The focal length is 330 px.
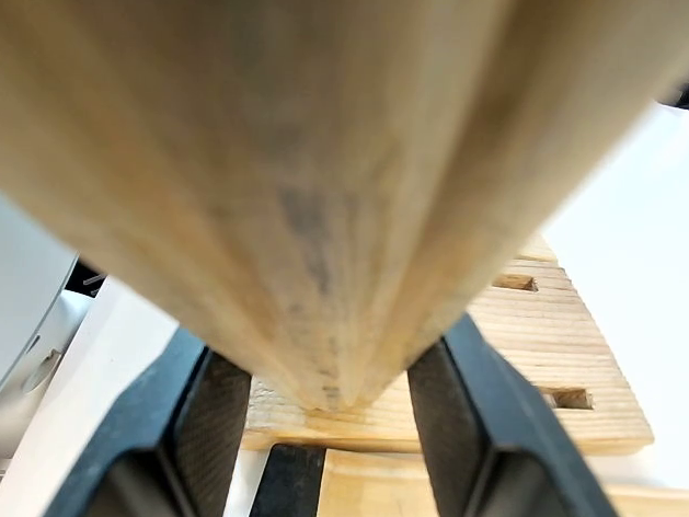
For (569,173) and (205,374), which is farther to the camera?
(205,374)

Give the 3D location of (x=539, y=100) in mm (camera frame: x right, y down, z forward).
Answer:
(20, -17, 36)

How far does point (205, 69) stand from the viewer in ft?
0.109

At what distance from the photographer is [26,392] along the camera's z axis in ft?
0.580

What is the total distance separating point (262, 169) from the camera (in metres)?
0.038

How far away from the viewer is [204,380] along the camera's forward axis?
0.062m

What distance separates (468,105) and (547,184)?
0.052 feet

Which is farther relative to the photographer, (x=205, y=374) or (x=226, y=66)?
(x=205, y=374)

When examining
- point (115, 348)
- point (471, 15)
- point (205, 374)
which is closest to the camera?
point (471, 15)

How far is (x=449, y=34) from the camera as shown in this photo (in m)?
0.032

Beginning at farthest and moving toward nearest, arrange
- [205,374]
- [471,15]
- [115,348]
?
[115,348]
[205,374]
[471,15]

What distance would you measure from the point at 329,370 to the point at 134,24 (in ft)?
0.204

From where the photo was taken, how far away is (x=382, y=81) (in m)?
0.034

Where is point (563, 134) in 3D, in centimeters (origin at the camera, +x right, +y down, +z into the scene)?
(2.5, -1.4, 3.9)

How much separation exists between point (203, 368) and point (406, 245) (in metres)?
0.045

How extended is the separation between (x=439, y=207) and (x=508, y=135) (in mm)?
11

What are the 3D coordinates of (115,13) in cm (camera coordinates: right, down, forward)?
(-2.1, -2.2, 3.0)

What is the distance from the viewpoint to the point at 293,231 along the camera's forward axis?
0.044m

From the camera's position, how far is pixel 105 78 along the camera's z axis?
0.033 metres

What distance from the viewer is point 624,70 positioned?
0.035 m

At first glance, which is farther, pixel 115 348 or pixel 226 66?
pixel 115 348

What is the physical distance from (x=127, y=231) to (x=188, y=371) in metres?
0.031
